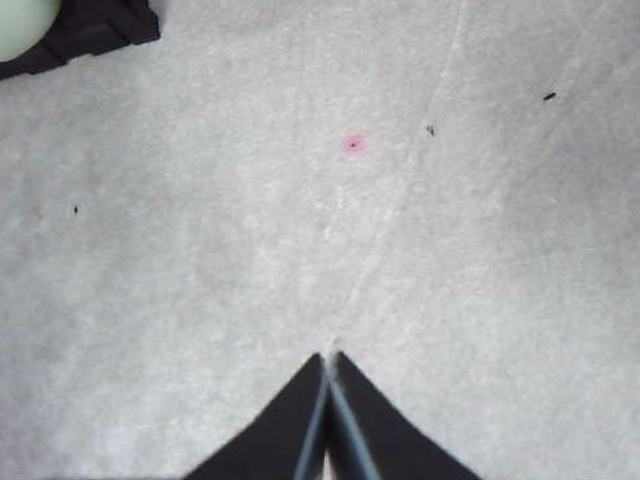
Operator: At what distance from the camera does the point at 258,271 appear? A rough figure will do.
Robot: 29 centimeters.
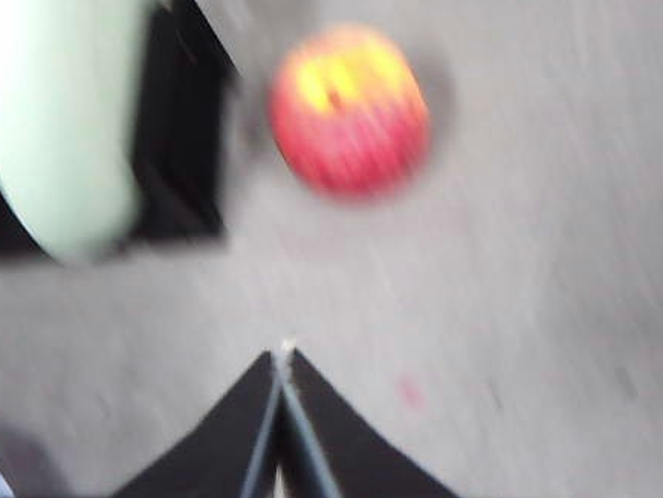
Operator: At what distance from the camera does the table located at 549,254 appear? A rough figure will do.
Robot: 33 centimeters.
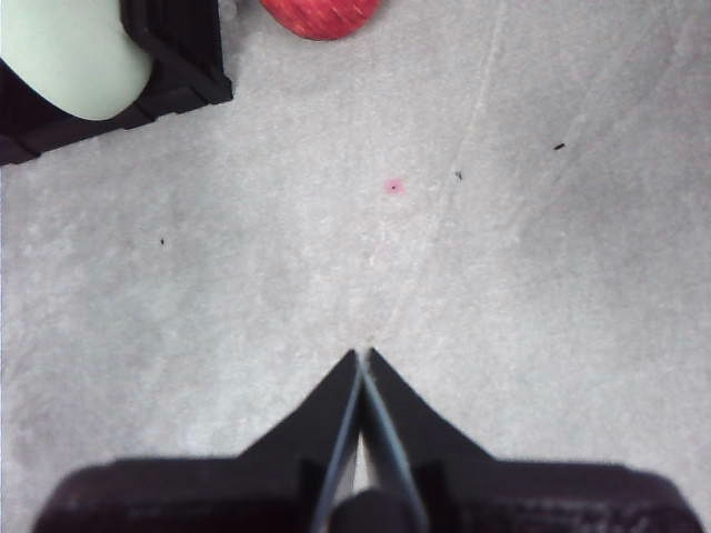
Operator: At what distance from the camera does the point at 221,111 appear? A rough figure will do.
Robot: 33 centimeters.
